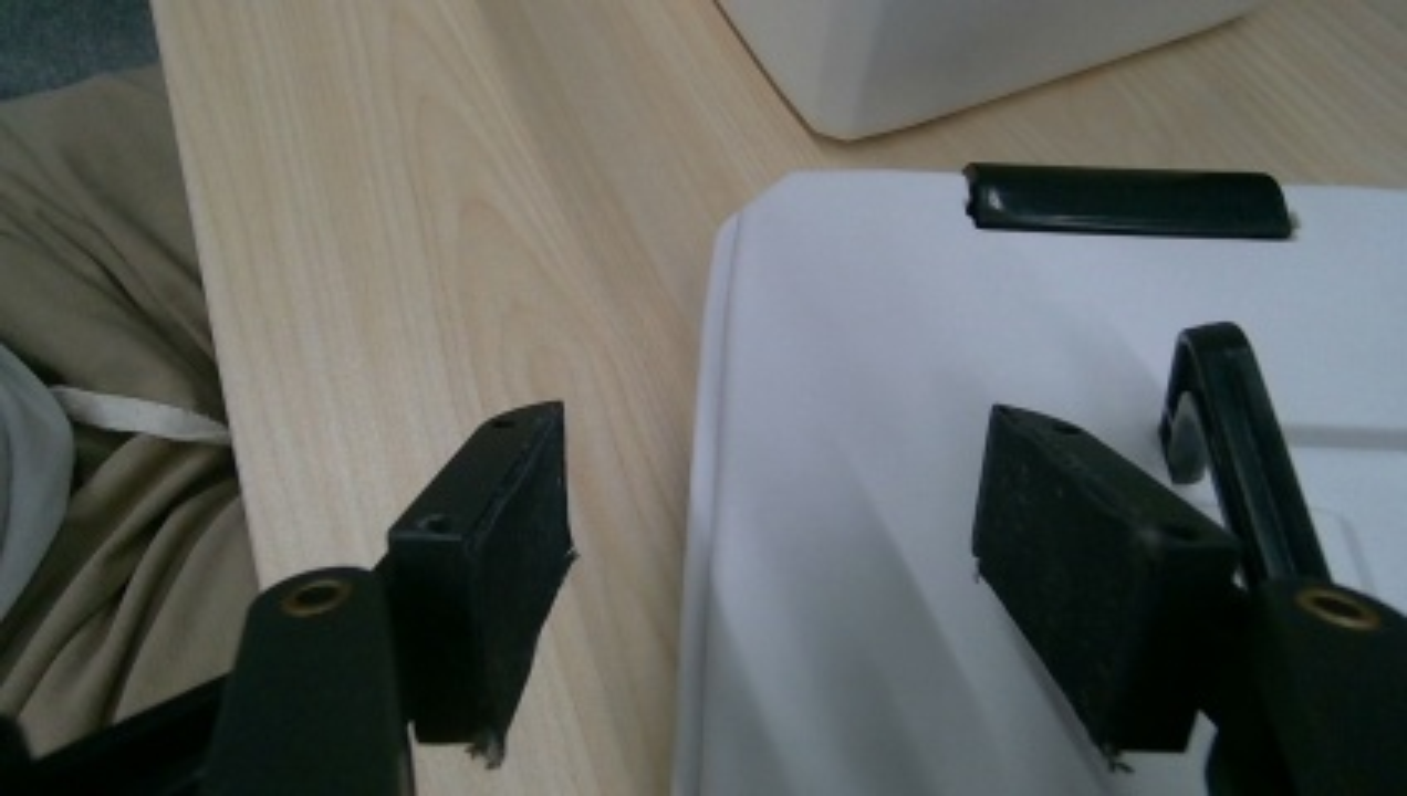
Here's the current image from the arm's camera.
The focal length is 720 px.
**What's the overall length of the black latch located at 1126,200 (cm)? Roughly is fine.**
7cm

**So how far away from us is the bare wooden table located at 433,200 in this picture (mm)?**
194mm

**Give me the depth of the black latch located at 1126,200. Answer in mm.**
155mm

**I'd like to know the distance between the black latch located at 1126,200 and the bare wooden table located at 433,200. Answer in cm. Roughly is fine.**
17cm

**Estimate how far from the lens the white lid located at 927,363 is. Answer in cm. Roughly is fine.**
14cm

